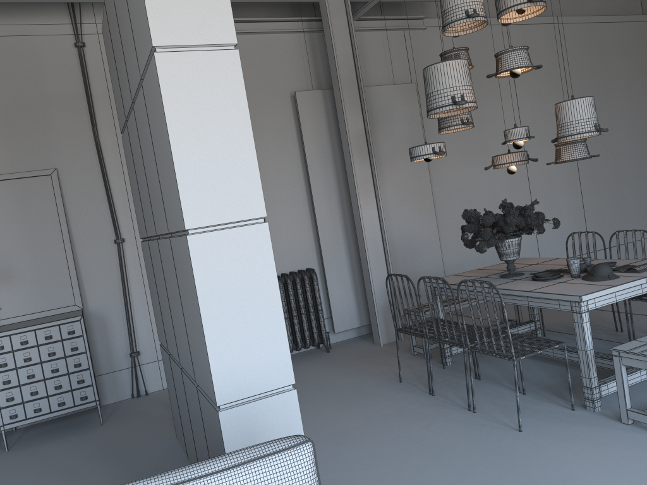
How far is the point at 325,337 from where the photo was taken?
20.8 ft

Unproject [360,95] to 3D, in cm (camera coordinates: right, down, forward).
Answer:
(41, -164, 624)

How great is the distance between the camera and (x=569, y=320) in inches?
238

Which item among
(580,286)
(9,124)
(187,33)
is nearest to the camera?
(187,33)

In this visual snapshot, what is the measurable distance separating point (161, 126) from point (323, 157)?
404 centimetres

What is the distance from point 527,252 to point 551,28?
3.34m

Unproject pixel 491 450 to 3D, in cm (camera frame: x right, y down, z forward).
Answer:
(102, 126, 340)

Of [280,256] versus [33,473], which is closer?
[33,473]

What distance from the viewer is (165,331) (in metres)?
3.92

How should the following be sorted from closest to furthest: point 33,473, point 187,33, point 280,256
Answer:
point 187,33 < point 33,473 < point 280,256

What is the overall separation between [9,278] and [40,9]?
266 cm

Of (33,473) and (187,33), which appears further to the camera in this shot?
(33,473)

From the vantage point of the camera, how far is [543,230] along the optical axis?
4.64 metres

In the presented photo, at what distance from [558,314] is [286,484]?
5.48 m

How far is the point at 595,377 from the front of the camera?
370cm

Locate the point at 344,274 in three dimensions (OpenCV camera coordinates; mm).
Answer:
(251, 379, 6652)

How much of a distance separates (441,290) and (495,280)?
536 millimetres

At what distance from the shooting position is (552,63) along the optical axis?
8.24m

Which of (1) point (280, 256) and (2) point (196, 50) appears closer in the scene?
(2) point (196, 50)

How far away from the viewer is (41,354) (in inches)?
193

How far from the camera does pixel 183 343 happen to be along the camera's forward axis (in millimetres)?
3199

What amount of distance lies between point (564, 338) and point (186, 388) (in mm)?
3749

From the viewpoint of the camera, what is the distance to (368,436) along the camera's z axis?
390 cm
